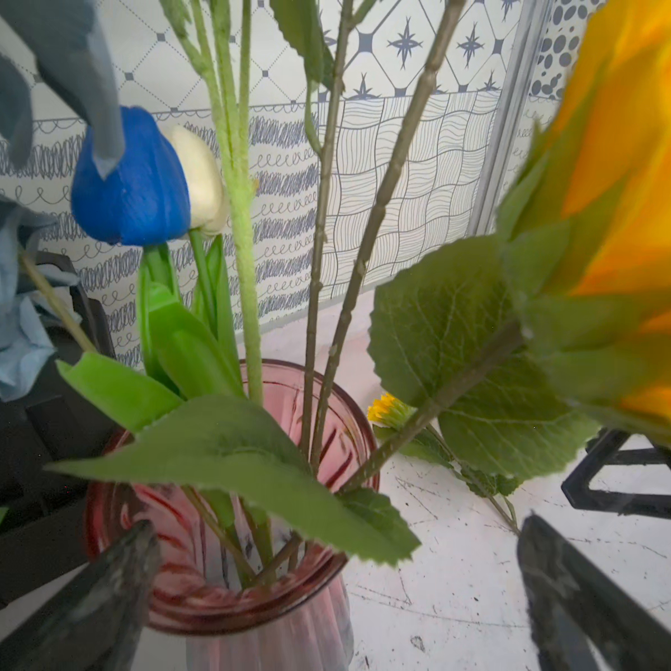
A robot must reject the incorrect claim about distance to the camera. Which does it reject: the pink vase seen at (298, 634) is nearer or the sunflower seen at (660, 255) is nearer?
the pink vase is nearer
Cropping away the half of the image with the sunflower seen at (660, 255), which half would be kept, right or left?
left
If x were measured rightward from the left edge, which of the sunflower seen at (660, 255) and the image centre would have the higher x, the centre or the object?
the object
Using the usual image convention with the origin at the top-left corner, which has a greater row index: the sunflower seen at (660, 255) or the pink vase seen at (298, 634)?
the pink vase
A rope from the camera is just long enough to reach the pink vase seen at (298, 634). Would it reach the sunflower seen at (660, 255) too?
yes
